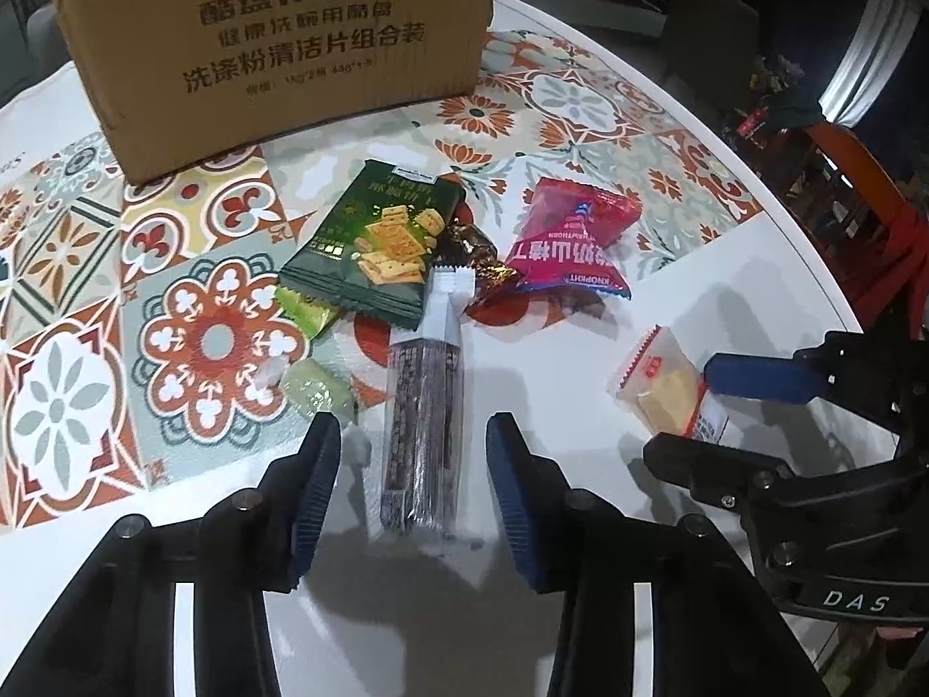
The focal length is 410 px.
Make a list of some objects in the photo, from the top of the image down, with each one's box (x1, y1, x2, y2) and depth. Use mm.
- green snack packet: [279, 160, 464, 330], 148 mm
- pink snack packet: [506, 177, 641, 298], 156 mm
- brown wrapped candy: [440, 219, 522, 304], 161 mm
- clear plastic wrapped snack: [379, 267, 475, 545], 123 mm
- green snack packet: [274, 285, 339, 339], 157 mm
- small yellow snack packet: [611, 326, 728, 444], 142 mm

